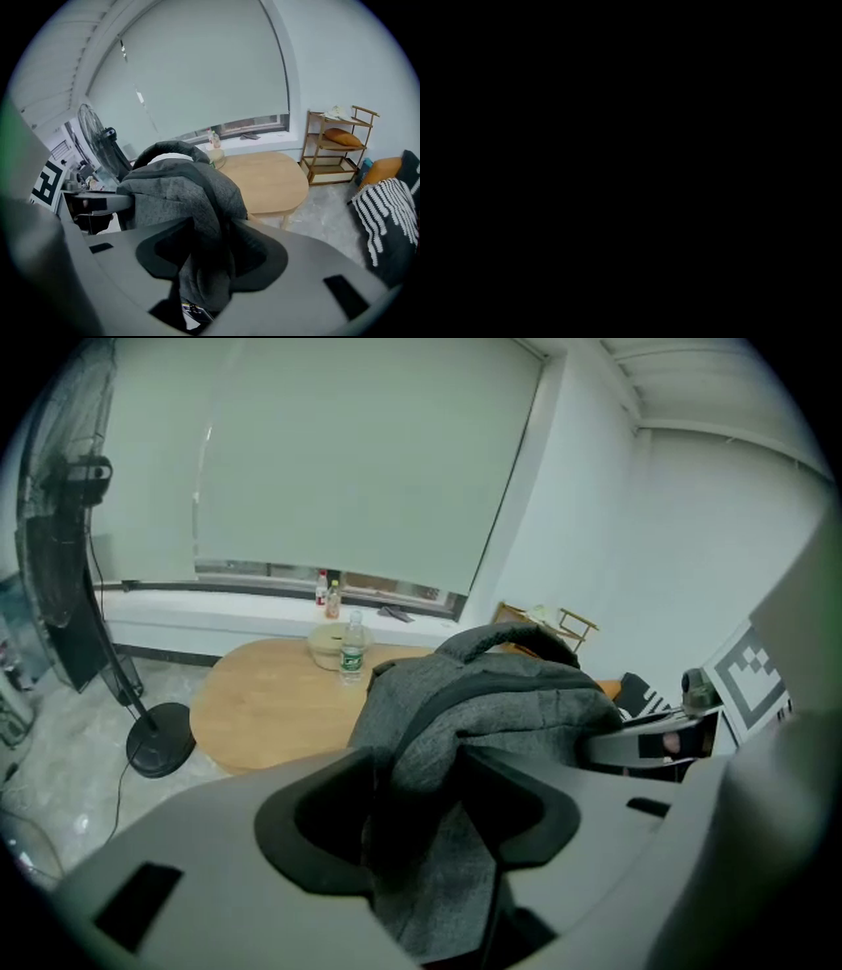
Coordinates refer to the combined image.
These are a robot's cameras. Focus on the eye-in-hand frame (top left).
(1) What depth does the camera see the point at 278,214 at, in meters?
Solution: Approximately 0.404m.
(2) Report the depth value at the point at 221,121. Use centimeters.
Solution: Close to 124.6cm.
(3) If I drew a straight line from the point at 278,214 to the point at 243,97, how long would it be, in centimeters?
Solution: Approximately 121.8cm.
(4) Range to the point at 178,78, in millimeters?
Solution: I'd estimate 983mm.
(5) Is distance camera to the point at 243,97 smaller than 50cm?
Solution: No.
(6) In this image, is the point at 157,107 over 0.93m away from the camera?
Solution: Yes.
